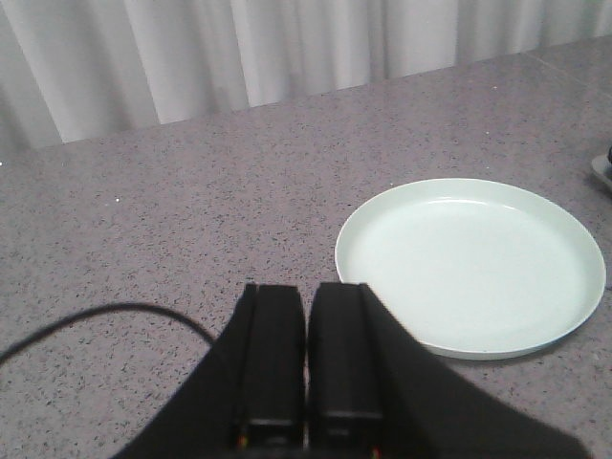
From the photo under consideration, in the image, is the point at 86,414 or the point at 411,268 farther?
the point at 411,268

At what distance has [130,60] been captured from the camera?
616 mm

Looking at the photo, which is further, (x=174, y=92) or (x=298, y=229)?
(x=174, y=92)

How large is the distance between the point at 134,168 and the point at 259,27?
0.785 feet

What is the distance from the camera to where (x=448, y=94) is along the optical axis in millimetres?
609

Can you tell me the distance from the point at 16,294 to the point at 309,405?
40.1 centimetres

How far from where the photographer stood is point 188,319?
1.143 feet

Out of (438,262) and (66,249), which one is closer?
(438,262)

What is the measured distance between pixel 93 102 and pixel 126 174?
0.511 ft

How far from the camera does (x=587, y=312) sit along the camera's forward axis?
290 mm

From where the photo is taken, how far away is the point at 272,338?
9.3 centimetres

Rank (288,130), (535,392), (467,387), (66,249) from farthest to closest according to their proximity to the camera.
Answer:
(288,130) → (66,249) → (535,392) → (467,387)

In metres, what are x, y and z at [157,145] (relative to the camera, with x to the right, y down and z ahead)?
(-0.189, -0.079, 0.595)

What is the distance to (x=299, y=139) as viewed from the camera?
561mm

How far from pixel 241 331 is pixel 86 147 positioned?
59.9 cm

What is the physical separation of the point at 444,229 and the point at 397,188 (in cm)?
5.5

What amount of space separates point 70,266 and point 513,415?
0.426 metres

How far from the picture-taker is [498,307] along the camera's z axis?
31.9cm

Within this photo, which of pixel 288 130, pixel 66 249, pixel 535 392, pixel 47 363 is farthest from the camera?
pixel 288 130

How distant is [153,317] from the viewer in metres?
0.356

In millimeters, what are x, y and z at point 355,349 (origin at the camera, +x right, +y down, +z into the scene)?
(10, 28, 93)

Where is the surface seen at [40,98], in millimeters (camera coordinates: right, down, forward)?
(-344, -141, 611)

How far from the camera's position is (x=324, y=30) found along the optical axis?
2.097 feet
